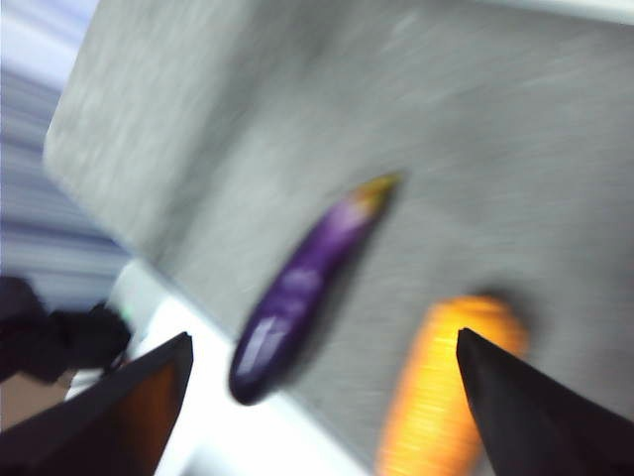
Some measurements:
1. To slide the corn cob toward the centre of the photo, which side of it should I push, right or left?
Right
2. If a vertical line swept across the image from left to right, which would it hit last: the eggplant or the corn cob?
The corn cob
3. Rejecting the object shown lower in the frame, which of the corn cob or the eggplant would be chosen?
The eggplant
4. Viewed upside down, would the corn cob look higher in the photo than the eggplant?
Yes
